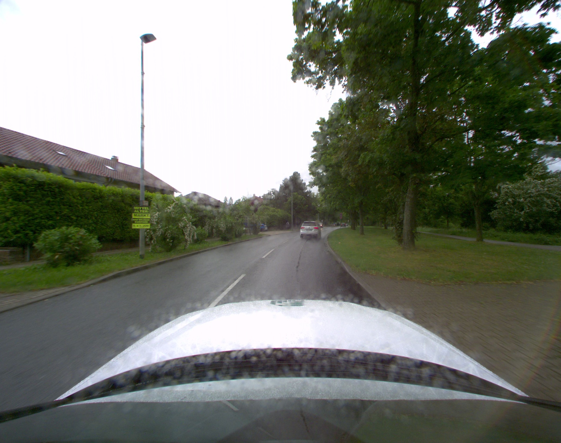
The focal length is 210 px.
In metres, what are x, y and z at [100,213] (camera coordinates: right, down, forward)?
(-8.99, -0.33, 10.27)

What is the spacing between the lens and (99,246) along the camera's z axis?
24.2 feet

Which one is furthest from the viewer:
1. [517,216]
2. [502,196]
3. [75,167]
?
[502,196]

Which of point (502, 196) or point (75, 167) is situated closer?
point (75, 167)

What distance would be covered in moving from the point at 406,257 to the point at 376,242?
231 inches

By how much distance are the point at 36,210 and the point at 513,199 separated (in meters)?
33.2

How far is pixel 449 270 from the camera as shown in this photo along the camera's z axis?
606 cm

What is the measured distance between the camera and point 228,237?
51.9 ft

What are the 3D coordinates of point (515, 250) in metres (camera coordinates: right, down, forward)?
(10.54, 1.35, 9.56)

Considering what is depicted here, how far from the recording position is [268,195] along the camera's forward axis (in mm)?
54193

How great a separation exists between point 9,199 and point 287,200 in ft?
141

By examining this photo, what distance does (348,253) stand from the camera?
9.39 meters

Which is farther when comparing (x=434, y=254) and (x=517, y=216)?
(x=517, y=216)

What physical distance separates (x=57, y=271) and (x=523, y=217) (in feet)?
99.6

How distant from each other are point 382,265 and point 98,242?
9612 mm

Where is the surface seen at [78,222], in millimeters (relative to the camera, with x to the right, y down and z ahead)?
(-9270, 96, 9461)

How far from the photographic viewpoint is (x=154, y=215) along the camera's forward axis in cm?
963

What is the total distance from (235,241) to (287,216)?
2913 centimetres

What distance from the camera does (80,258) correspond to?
6810 mm

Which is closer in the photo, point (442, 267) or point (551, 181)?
point (442, 267)

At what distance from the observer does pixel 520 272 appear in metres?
5.89

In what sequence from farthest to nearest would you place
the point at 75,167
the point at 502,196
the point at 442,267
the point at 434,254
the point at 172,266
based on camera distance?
the point at 502,196 → the point at 75,167 → the point at 434,254 → the point at 172,266 → the point at 442,267

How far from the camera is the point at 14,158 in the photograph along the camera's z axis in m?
13.9
